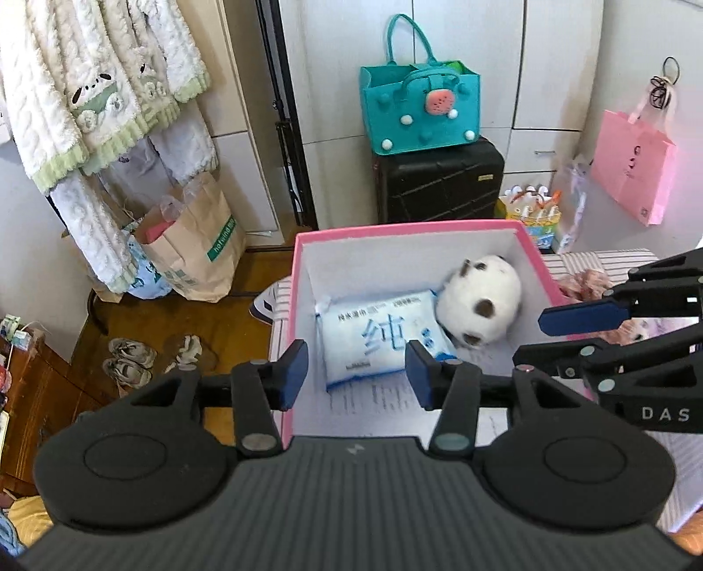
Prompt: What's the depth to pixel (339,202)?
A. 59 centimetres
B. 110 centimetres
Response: B. 110 centimetres

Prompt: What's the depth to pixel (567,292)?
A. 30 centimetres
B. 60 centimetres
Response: A. 30 centimetres

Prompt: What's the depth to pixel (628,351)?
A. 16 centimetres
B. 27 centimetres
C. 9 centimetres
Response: C. 9 centimetres

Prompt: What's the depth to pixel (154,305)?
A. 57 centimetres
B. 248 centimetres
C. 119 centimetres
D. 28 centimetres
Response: C. 119 centimetres

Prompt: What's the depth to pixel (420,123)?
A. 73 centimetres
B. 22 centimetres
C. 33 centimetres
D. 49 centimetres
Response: A. 73 centimetres

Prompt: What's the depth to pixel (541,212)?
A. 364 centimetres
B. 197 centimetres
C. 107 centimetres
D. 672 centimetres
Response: C. 107 centimetres

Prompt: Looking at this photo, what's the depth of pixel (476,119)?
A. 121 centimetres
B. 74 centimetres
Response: B. 74 centimetres

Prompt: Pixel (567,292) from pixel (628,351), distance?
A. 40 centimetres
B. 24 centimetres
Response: B. 24 centimetres

